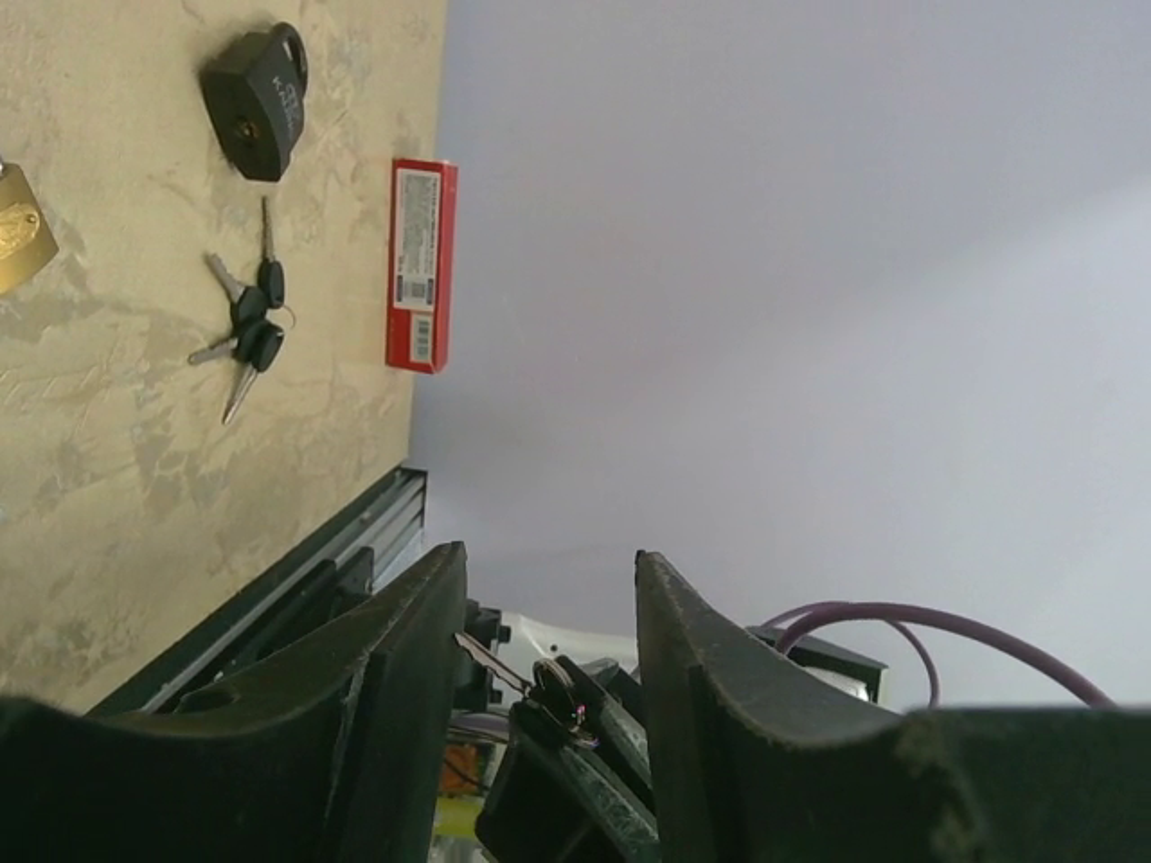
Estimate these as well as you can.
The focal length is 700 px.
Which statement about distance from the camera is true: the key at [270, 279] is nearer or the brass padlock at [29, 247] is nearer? the brass padlock is nearer
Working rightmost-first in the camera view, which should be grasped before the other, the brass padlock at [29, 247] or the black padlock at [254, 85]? the black padlock
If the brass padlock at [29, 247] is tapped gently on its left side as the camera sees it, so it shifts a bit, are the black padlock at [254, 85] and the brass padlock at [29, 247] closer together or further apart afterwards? closer together
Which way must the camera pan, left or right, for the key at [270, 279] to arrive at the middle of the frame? left
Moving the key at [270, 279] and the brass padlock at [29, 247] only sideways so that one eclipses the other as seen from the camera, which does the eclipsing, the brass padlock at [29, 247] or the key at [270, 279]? the brass padlock
